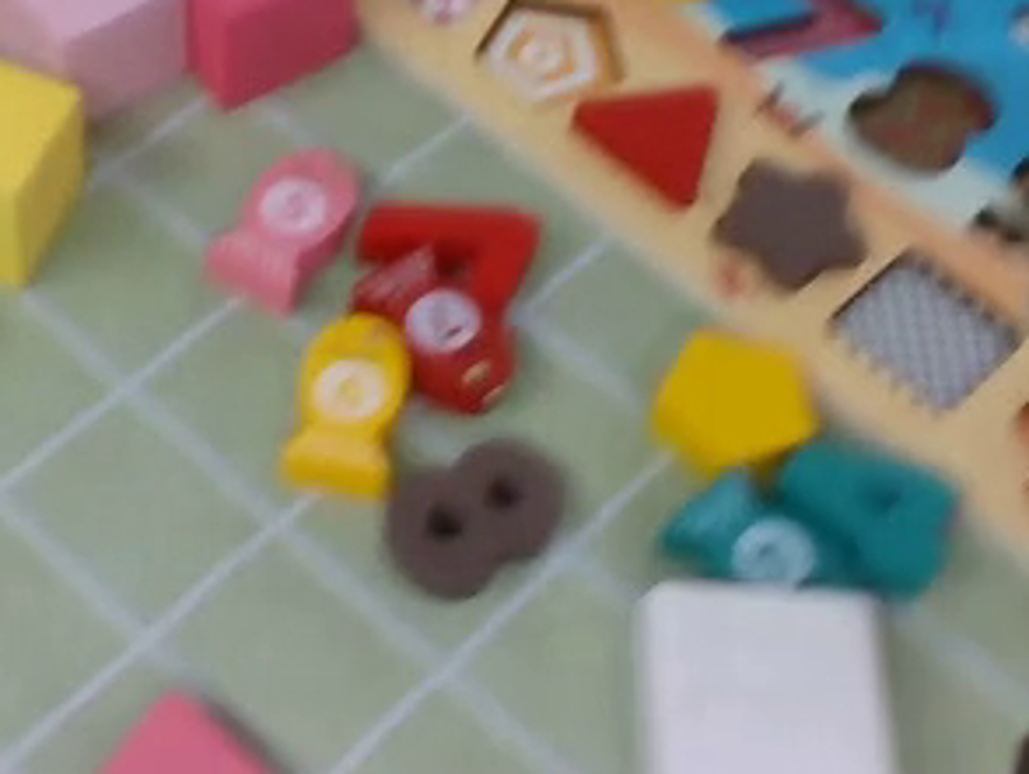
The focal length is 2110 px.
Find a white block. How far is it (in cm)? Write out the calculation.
Pixel: (768, 737)
Edges: (645, 733), (890, 733)
Size in the image = 890 - 645 = 245 px
Actual size ≈ 4.7 cm
Distance from the camera = focal length · actual size / size in the image = 2110 · 4.7 / 245 = 40.5 cm
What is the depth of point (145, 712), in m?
0.426
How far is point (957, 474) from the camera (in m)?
0.467
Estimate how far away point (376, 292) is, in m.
0.472
